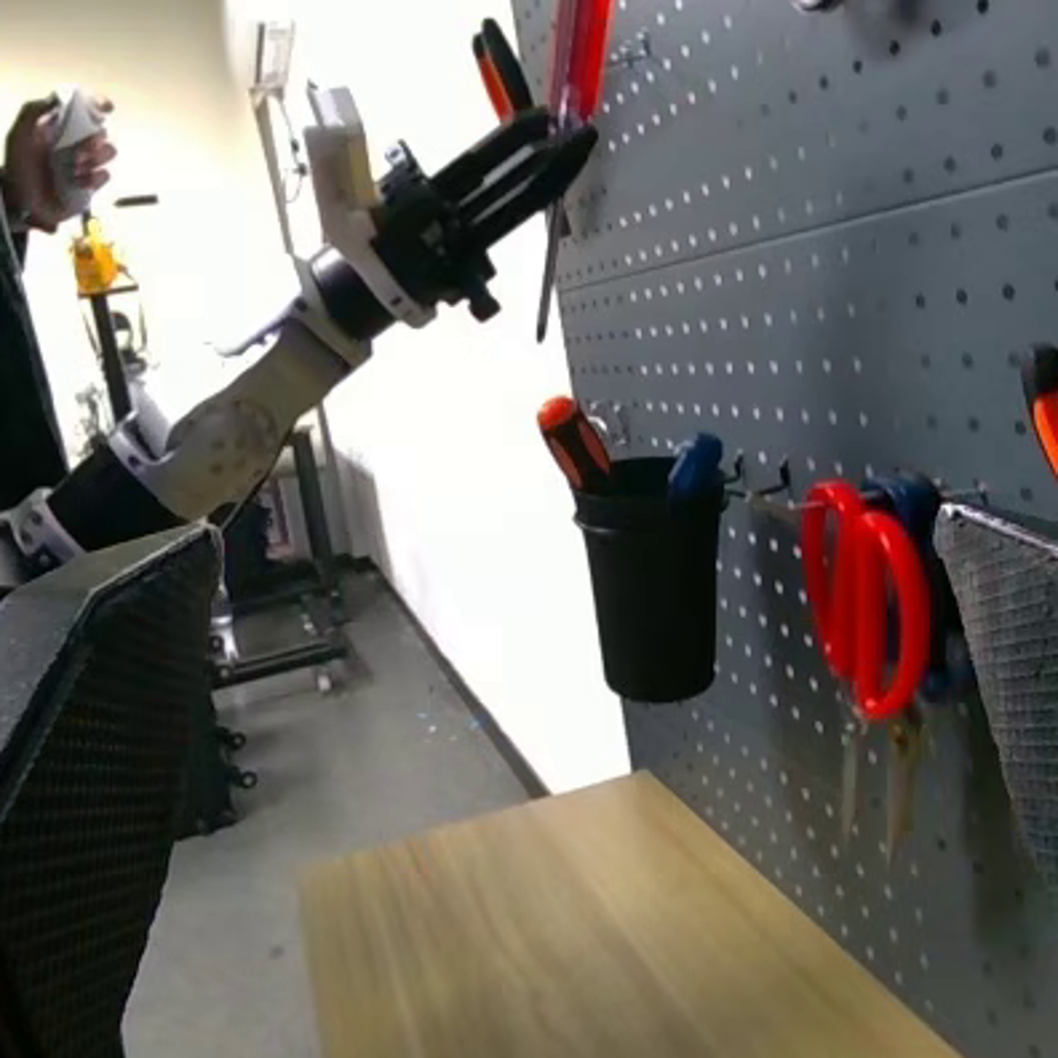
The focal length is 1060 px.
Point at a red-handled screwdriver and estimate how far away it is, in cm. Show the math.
Location: (575, 447)
Endpoints: (550, 401), (603, 493)
Size in pixels = sqrt((603 - 550)^2 + (493 - 401)^2) = 106 px
Physical size ≈ 5.2 cm
Distance from the camera = focal length * physical size / size in pixels = 1060 * 5.2 / 106 = 52.0 cm
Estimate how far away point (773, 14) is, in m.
0.46
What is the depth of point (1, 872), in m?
0.06
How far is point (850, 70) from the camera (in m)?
0.41
